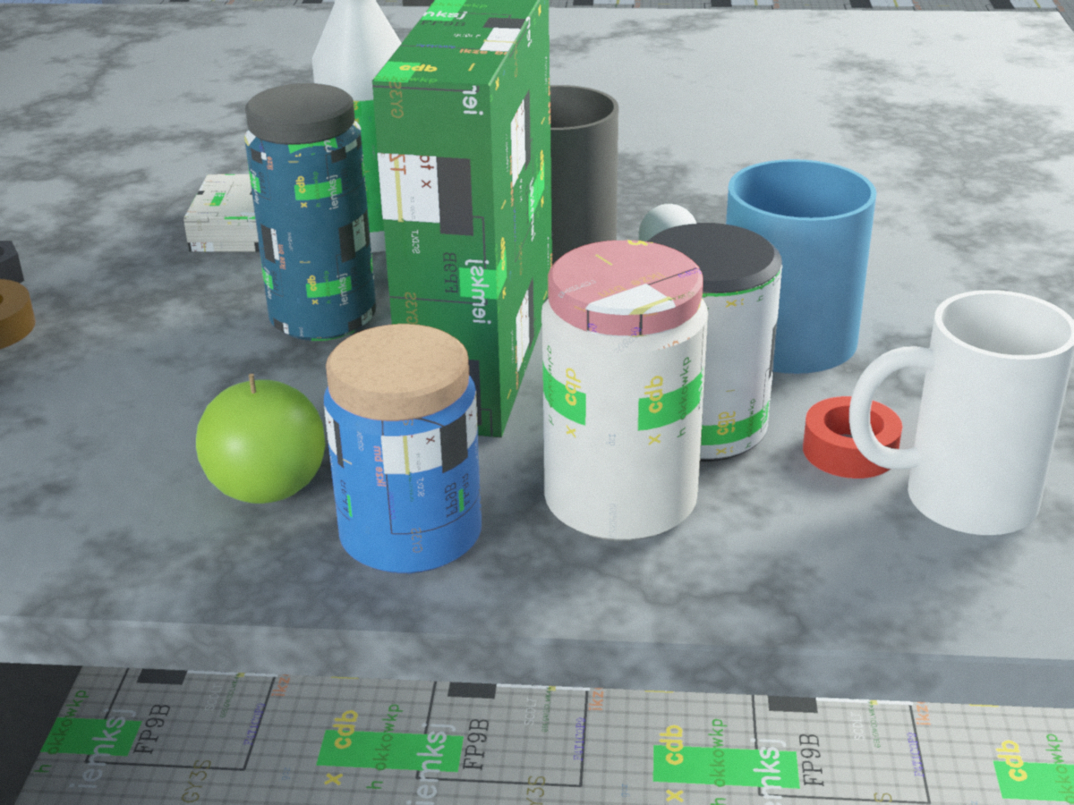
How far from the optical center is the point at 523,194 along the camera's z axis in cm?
78.6

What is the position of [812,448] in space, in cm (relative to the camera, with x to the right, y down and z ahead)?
(14.7, 2.5, 75.7)

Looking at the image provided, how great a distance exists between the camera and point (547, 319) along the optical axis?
26.22 inches

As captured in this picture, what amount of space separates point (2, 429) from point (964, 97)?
2.707 feet

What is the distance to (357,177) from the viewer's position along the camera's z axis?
2.742 ft

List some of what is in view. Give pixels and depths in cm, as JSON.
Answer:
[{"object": "jar", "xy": [311, 210], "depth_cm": 82.4}]

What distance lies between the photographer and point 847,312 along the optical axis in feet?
2.710

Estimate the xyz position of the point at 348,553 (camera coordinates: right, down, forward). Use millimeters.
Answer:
(-92, 74, 694)

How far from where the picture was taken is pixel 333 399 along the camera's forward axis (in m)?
0.651

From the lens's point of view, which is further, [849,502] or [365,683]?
[365,683]

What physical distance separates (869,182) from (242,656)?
1.449ft

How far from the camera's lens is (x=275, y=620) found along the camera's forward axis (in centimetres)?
66.3

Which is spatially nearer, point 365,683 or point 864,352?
point 864,352

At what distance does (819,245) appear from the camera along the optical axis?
2.599 feet

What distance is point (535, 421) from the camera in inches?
31.47

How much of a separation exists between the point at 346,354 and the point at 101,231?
1.408 ft

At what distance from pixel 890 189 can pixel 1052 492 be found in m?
0.377

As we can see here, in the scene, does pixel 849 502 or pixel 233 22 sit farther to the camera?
pixel 233 22
